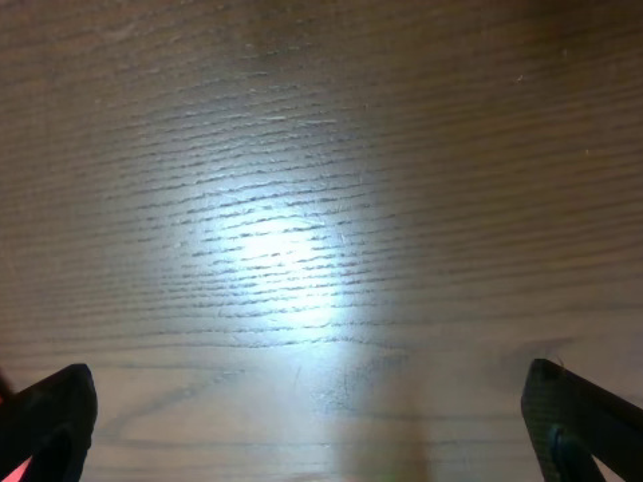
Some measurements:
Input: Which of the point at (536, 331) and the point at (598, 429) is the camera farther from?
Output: the point at (536, 331)
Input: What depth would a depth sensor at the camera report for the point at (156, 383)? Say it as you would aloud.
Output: twenty-three centimetres
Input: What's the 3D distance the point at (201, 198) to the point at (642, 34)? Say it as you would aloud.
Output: seventeen centimetres
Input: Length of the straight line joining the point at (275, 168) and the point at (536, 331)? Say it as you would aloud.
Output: fourteen centimetres
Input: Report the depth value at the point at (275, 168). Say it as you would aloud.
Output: seventeen centimetres
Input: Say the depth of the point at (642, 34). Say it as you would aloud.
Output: fifteen centimetres
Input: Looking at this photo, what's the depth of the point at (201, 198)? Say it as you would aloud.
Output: eighteen centimetres
